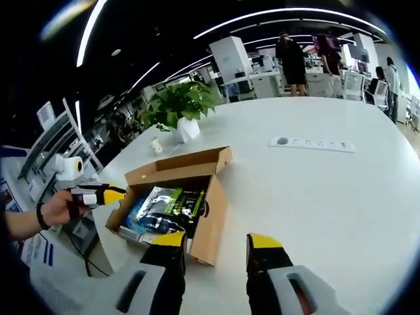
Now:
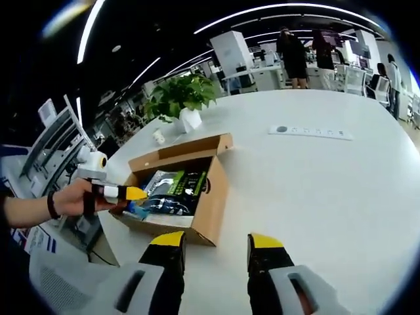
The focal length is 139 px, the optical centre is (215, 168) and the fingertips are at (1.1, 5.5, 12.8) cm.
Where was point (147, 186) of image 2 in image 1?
[145, 203]
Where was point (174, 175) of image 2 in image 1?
[172, 192]
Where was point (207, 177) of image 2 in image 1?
[206, 199]
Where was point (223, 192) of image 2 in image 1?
[222, 212]
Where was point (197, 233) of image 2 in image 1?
[195, 258]
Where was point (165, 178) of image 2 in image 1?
[162, 195]
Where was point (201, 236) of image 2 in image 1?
[200, 261]
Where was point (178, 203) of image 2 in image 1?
[176, 223]
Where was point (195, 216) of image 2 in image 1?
[194, 241]
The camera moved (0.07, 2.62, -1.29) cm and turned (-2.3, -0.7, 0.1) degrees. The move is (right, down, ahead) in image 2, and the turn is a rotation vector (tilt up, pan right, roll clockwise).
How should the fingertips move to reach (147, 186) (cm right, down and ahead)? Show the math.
Same point in image 1: (145, 203)
Lens distortion: too large to triangulate
Depth by eye: about 30.1 cm
Right of the camera: about -16.1 cm
Down from the camera: about 4.2 cm
Offset = (right, down, depth) - fingertips = (-16.1, 4.2, 30.1) - (1.1, 5.5, 12.8) = (-17.2, -1.3, 17.3) cm
Would the fingertips close on that exact spot? no
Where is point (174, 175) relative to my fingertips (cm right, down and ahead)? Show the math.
Same point in image 1: (172, 192)
Lens distortion: too large to triangulate
Depth by eye: about 31.4 cm
Right of the camera: about -9.5 cm
Down from the camera: about 1.5 cm
Offset = (right, down, depth) - fingertips = (-9.5, 1.5, 31.4) - (1.1, 5.5, 12.8) = (-10.6, -4.0, 18.6) cm
Would the fingertips close on that exact spot? no
